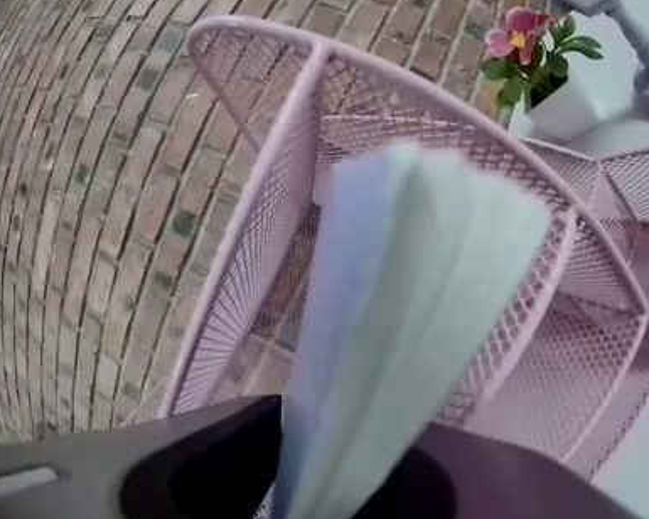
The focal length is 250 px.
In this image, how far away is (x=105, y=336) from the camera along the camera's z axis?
0.36m

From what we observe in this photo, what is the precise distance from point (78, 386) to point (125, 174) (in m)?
0.49

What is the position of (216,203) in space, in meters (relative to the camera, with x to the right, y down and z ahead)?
(-0.159, -0.086, 0.354)

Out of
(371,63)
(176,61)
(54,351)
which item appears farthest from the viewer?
(54,351)

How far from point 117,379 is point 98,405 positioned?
11.7cm

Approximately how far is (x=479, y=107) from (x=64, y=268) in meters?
0.80

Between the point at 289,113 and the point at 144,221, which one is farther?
the point at 144,221

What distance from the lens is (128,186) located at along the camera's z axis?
0.34m

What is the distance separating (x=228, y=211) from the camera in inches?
14.06

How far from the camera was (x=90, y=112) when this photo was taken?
1.020 ft

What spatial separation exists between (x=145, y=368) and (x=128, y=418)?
16.2 cm

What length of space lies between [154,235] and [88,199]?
0.16 metres

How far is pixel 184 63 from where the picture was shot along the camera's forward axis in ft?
1.05

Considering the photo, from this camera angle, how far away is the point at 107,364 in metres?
0.37

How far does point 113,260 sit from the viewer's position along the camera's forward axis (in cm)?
35.0

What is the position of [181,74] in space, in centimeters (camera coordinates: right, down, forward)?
(-22.1, -30.5, 32.2)

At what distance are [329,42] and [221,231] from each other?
348 mm

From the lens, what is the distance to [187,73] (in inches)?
12.72

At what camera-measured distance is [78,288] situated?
1.144 feet

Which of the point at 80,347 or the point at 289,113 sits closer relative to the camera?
the point at 289,113

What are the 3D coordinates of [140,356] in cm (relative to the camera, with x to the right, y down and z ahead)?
(-33.2, 17.9, 37.5)

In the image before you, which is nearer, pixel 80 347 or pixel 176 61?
pixel 176 61

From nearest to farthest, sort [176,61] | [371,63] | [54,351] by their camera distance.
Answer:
[371,63] → [176,61] → [54,351]
